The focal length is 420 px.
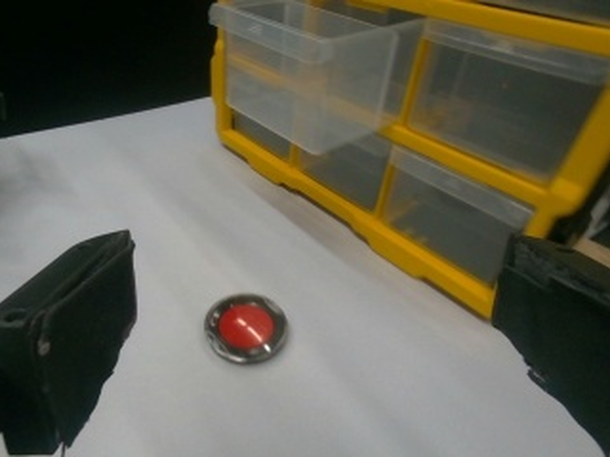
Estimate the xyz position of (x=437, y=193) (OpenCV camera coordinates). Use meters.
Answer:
(0.105, -0.028, 0.342)

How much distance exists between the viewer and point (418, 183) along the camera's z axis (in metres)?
0.352

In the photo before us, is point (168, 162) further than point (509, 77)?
Yes

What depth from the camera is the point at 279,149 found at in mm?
473

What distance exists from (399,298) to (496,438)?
123mm

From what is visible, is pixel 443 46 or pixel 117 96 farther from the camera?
pixel 117 96

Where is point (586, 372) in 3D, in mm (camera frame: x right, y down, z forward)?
(46, 24, 71)

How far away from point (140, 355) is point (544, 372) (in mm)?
264

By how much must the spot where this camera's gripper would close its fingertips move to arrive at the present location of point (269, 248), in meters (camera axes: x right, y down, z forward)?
(-0.034, 0.012, 0.278)

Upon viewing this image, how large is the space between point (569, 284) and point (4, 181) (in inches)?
20.18

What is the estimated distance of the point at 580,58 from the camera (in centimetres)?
24.8

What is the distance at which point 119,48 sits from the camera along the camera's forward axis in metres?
0.656

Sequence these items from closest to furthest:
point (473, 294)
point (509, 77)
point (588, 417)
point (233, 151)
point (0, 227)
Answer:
point (588, 417) < point (509, 77) < point (473, 294) < point (0, 227) < point (233, 151)

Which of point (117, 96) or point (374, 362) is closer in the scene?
point (374, 362)

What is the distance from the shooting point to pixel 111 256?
7.2cm

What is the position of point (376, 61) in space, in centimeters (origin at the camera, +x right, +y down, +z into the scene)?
(4.8, -11.4, 28.6)

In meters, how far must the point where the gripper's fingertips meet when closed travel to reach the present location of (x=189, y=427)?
0.190

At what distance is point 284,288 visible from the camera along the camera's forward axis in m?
0.352

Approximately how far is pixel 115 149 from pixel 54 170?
8.0 cm

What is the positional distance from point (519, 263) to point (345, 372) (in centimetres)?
23.1

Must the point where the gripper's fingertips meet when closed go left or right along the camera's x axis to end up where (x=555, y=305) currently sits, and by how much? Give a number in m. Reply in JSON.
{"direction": "right", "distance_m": 0.044}

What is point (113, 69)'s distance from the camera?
0.663 m

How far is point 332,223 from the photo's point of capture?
17.12 inches

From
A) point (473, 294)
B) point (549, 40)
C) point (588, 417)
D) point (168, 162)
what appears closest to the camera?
point (588, 417)

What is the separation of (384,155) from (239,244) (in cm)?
15.4

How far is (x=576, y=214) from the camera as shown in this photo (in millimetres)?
283

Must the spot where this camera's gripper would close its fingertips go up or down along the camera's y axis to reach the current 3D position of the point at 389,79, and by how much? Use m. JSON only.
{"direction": "up", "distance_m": 0.116}
